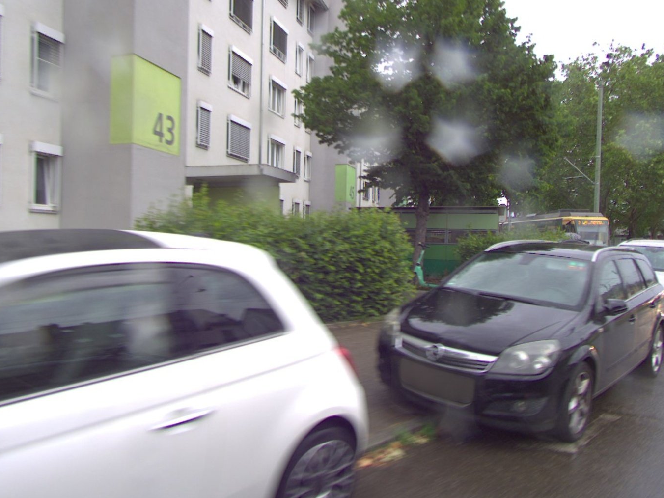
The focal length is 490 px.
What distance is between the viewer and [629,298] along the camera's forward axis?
5149 millimetres

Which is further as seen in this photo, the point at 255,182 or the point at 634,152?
the point at 634,152

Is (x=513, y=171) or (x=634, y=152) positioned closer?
(x=513, y=171)

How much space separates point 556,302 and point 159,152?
33.3 feet

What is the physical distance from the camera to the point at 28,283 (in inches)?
62.9

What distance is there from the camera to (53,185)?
38.0 ft

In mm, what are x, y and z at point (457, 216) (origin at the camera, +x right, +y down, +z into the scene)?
(4034, -1019, 16002)

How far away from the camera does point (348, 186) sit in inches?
1077

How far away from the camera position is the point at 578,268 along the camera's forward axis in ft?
16.2

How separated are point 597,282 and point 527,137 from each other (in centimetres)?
947

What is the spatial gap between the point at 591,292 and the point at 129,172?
32.0ft

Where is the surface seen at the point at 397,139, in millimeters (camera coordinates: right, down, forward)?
(1714, -2789, 12962)

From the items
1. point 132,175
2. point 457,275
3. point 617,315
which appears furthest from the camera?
point 132,175

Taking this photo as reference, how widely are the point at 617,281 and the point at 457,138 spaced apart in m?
11.9

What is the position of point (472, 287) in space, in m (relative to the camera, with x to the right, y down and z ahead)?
(1.42, 0.37, 5.06)

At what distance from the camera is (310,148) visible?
27.6 m

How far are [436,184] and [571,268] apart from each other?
9221mm

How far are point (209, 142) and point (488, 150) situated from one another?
9.95 metres

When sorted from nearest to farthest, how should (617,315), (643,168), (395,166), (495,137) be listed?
(617,315), (495,137), (395,166), (643,168)

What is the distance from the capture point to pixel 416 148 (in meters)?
13.7

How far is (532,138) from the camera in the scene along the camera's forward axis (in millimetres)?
12177

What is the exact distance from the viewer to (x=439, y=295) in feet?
15.9

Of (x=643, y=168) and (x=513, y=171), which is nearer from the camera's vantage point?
(x=513, y=171)
